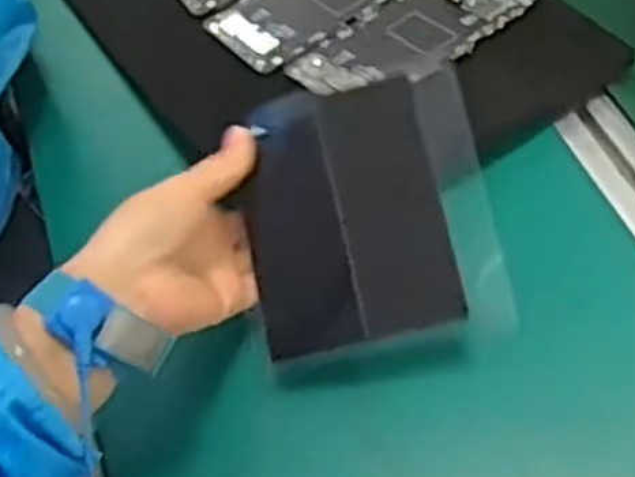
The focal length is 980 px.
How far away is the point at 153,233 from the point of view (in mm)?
461

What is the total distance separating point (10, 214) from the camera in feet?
2.120

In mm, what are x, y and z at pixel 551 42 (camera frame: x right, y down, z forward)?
(144, -121, 594)

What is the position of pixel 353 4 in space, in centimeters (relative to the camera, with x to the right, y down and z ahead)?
(2.4, -15.3, 63.5)

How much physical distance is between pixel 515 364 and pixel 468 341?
25 millimetres

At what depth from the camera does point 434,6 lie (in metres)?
0.618

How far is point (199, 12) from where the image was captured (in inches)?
25.90

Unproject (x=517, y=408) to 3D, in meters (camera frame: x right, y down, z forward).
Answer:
(0.094, 0.080, 0.458)

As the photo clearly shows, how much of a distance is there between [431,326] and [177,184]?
141 mm

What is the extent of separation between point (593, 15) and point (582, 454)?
11.54 inches

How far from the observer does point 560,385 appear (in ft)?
1.501

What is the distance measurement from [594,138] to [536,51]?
70 millimetres

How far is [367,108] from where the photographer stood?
1.572 feet

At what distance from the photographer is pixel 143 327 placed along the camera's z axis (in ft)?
1.432

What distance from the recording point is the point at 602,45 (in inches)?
23.25

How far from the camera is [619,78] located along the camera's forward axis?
0.580 meters
